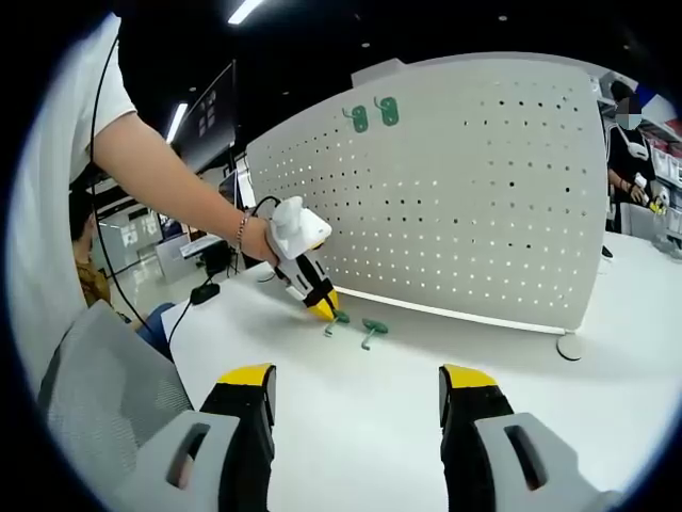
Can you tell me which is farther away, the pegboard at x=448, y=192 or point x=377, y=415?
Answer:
The pegboard at x=448, y=192
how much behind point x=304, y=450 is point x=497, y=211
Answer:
7.8 cm
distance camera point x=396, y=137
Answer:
27.7 cm
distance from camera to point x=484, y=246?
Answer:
26.3 cm
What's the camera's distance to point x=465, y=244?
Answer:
28.0 cm
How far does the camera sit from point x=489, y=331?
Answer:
27.7 cm
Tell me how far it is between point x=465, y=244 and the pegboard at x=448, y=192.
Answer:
7.4 cm
